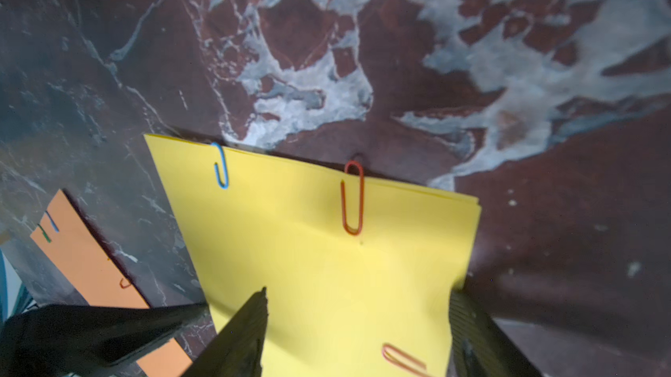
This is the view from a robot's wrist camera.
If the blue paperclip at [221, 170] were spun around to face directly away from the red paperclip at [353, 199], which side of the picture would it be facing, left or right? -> Left.
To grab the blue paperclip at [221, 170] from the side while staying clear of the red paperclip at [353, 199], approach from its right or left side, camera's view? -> Left.
